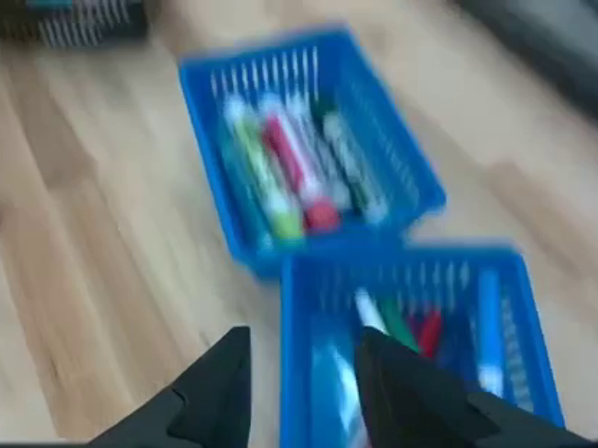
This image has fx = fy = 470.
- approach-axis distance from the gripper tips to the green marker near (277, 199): 17.0 centimetres
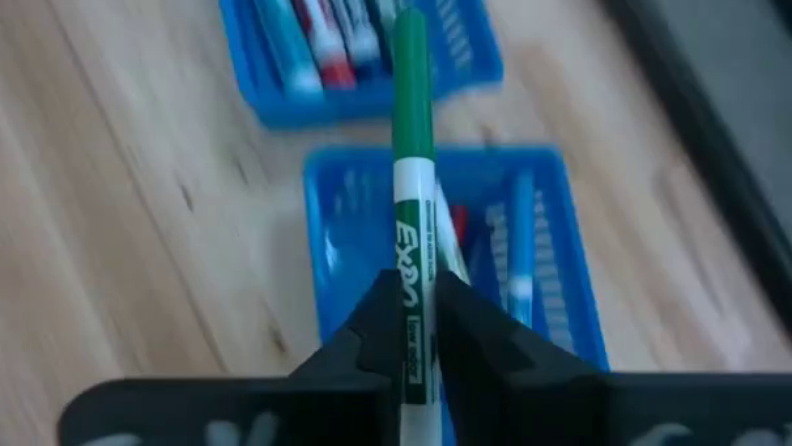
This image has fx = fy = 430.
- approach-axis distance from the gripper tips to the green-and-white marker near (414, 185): 0.6 centimetres
